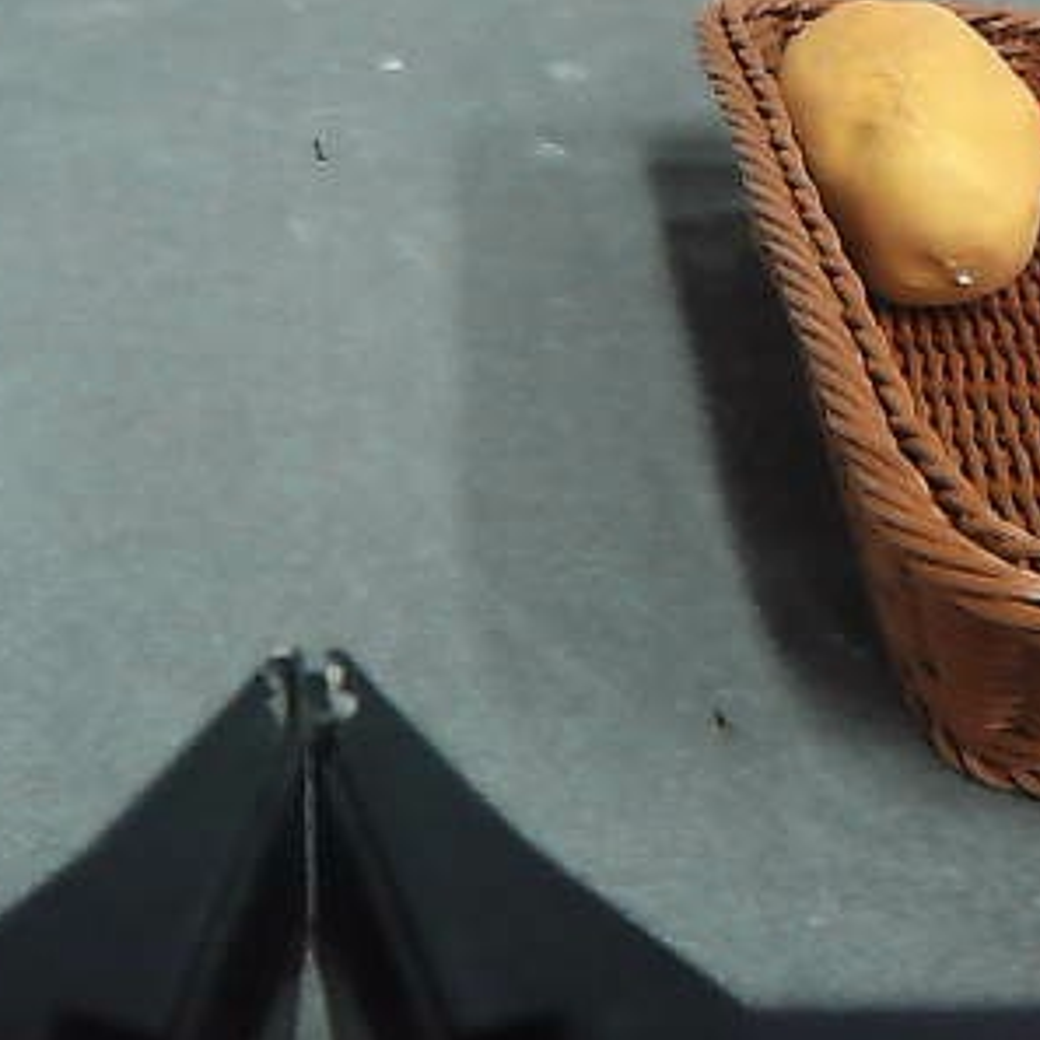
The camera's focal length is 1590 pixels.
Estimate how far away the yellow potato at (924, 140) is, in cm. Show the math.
Actual size: about 8.1 cm
Edge pixels: (867, 0), (987, 292)
Apparent size = sqrt((987 - 867)^2 + (292 - 0)^2) = 316 px
Distance from the camera = focal length * actual size / apparent size = 1590 * 8.1 / 316 = 40.8 cm
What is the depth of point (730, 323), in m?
0.417
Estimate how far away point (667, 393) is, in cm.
38.8
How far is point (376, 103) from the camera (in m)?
0.522
